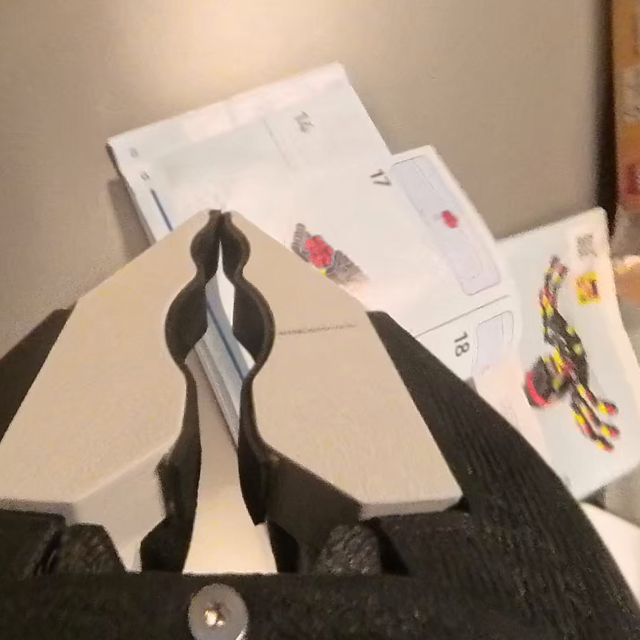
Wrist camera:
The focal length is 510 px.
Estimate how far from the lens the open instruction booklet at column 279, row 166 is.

Roughly 0.194 meters from the viewpoint.

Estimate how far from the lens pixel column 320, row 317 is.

Roughly 0.097 meters from the viewpoint.

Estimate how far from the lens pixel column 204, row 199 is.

Roughly 0.177 meters from the viewpoint.

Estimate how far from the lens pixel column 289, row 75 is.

Roughly 0.197 meters from the viewpoint.

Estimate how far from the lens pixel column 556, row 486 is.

Roughly 0.076 meters from the viewpoint.

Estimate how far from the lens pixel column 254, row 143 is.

Roughly 0.190 meters from the viewpoint.

